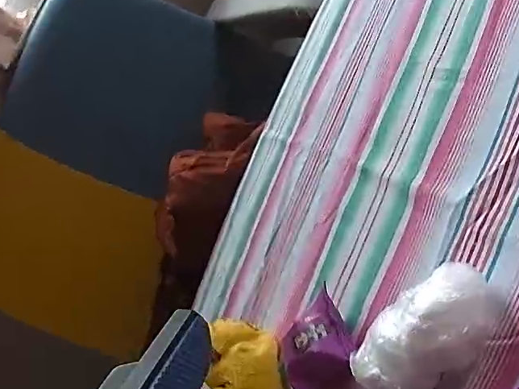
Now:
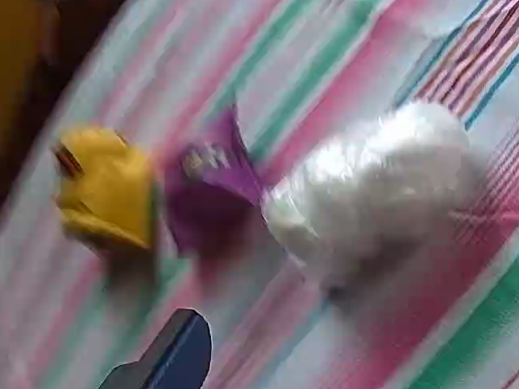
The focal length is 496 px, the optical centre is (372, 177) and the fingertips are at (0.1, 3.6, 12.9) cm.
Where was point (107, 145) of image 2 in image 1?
[238, 332]
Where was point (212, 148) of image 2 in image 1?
[312, 324]
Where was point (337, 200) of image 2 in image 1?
[394, 353]
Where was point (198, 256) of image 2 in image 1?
out of view
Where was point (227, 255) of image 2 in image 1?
out of view
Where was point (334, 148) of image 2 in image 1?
[388, 316]
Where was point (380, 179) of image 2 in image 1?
[418, 332]
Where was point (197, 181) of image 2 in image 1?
[305, 351]
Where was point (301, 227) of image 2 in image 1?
[376, 375]
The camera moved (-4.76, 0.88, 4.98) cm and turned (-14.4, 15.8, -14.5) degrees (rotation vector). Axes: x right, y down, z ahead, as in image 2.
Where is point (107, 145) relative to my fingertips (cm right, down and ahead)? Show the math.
In image 1: (238, 332)
Lens distortion: too large to triangulate
Depth ≈ 25.5 cm
Right of the camera ≈ -15.2 cm
Down from the camera ≈ -1.9 cm
Offset = (right, down, depth) − fingertips = (-15.2, -1.9, 25.5) − (0.1, 3.6, 12.9) = (-15.3, -5.5, 12.6) cm
Would closing now pinch that exact spot? no
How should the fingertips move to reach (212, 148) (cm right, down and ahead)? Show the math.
In image 1: (312, 324)
Lens distortion: small
With the camera's turn undone = (312, 324) rotated by (14.4, -15.8, 14.5) degrees = (149, 164)
Parallax in x = 149 − 212 = -63 px
Pixels from centre = 149 − 372 = -223 px
Depth = (focal length × move right − pixels from centre × move ahead) / parallax = (496 × (-4.76) − (-223) × 4.98) / (-63) = (-2360.96 − (-1110.54)) / (-63) = -1250.42 / (-63) = 19.8 cm
Right of the camera ≈ -6.6 cm
Down from the camera ≈ -1.2 cm
Offset = (right, down, depth) − fingertips = (-6.6, -1.2, 19.8) − (0.1, 3.6, 12.9) = (-6.7, -4.8, 6.9) cm
Would closing now pinch that exact spot? no
